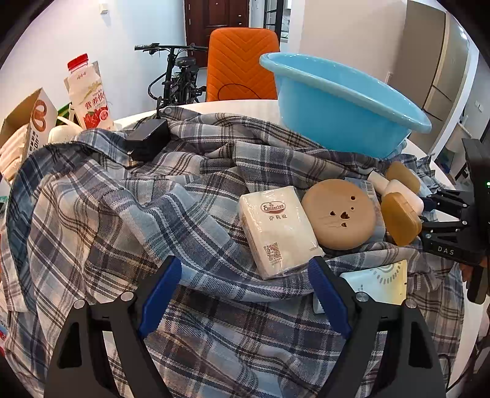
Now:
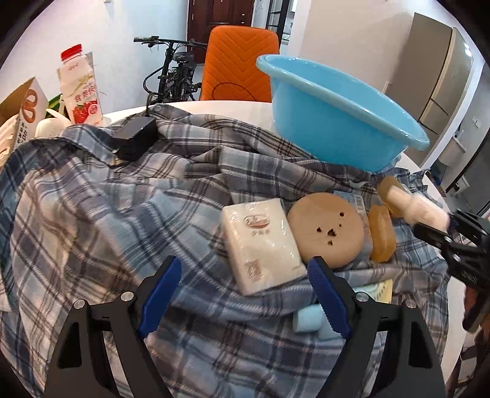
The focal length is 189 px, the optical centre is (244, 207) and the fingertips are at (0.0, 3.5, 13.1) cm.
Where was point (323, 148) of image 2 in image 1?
[329, 137]
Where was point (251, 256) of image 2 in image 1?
[270, 240]
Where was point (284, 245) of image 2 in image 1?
[301, 229]
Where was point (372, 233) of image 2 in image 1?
[383, 216]
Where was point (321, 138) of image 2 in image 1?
[327, 129]
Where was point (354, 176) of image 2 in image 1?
[362, 163]
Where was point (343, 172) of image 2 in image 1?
[351, 159]
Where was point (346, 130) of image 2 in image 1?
[350, 119]
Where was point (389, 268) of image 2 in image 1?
[402, 248]
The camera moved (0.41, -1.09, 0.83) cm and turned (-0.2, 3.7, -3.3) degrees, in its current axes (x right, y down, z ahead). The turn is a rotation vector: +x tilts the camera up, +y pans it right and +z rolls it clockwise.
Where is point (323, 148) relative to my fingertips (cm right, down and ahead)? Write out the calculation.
In image 1: (329, 137)
Lens distortion: too large to triangulate
Depth ≈ 21.6 cm
Right of the camera ≈ 10.0 cm
Down from the camera ≈ -7.5 cm
Offset = (right, down, depth) − fingertips = (10.0, -7.5, 21.6) − (0.0, 3.5, 13.1) = (10.0, -11.0, 8.5) cm
Would closing now pinch that exact spot? no
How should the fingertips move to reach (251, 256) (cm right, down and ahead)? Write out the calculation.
In image 1: (270, 240)
Lens distortion: small
Corrected for the turn = (270, 240) rotated by (0.2, -3.7, 3.3) degrees = (256, 240)
Disparity in y = 240 − 256 = -16 px
Pixels from centre = 240 − 207 = 33 px
Depth = (focal length × move down − pixels from centre × move ahead) / disparity = (189 × (-1.09) − 33 × 0.83) / (-16) = (-206.01 − 27.39) / (-16) = -233.4 / (-16) = 14.6 cm
Right of the camera = (x − centre x) × depth / focal length = (251 − 244) × 14.6 / 189 = 0.5 cm
Down from the camera = (y − centre y) × depth / focal length = (256 − 207) × 14.6 / 189 = 3.8 cm
Offset = (right, down, depth) − fingertips = (0.5, 3.8, 14.6) − (0.0, 3.5, 13.1) = (0.5, 0.3, 1.5) cm
Would closing now pinch that exact spot? maybe
